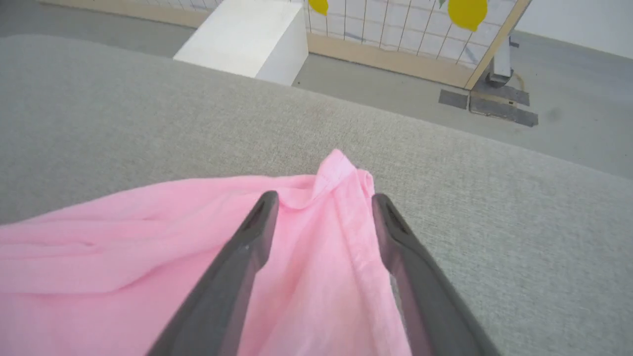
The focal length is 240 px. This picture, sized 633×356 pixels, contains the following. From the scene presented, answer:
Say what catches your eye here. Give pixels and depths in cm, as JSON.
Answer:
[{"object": "lemon-printed grid panel", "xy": [420, 29], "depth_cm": 55.7}, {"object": "cloth", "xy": [123, 277], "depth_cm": 12.8}, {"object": "white box", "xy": [247, 39], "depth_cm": 56.9}]

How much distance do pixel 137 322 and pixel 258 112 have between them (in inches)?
6.25

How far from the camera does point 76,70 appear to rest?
0.784 feet

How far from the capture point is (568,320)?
125 millimetres

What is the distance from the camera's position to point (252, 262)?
77 mm

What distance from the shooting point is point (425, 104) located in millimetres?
652

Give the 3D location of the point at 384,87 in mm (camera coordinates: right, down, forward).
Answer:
(189, -249, 683)

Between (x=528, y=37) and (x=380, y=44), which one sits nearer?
(x=380, y=44)

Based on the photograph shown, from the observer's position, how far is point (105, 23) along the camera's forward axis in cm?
89.4

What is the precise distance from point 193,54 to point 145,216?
54.8 centimetres

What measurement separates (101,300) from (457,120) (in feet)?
2.381

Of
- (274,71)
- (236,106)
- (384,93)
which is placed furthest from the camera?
(384,93)

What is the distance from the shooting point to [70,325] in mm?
118

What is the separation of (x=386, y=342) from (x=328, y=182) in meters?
0.088

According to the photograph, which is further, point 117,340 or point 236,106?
point 236,106

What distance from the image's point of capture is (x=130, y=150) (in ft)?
0.609

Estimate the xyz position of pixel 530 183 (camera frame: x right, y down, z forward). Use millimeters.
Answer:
(150, 5, 168)

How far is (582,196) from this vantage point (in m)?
0.163
